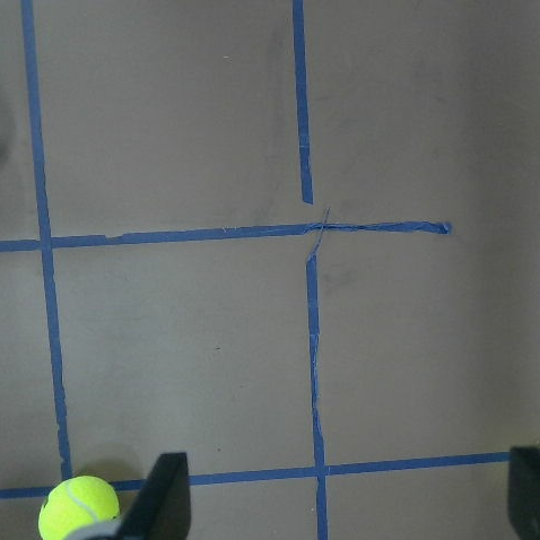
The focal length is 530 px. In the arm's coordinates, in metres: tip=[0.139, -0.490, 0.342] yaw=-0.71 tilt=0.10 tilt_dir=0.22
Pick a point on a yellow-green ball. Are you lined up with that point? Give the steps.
Yellow-green ball: at (81, 502)
Spot straight below the gripper: (300, 326)
Error right in the image ≈ -0.195 m
Error up in the image ≈ -0.143 m
Image right, in the arm's axes = (cos(yaw), sin(yaw)) = (cos(-0.71), sin(-0.71)) = (0.758, -0.652)
Image up, in the arm's axes = (-sin(yaw), cos(yaw)) = (0.652, 0.758)
Move = error right · image right + error up · image up = -0.195 · (0.758, -0.652) + (-0.143) · (0.652, 0.758) = (-0.241, 0.019) m
Target = tip + move = (0.139, -0.490) + (-0.241, 0.019) = (-0.102, -0.471) m
Length of the move = √((-0.241)² + 0.019²) = 0.242 m
Lined up (within 0.02 m)? 0.242 ≥ 0.02, so no
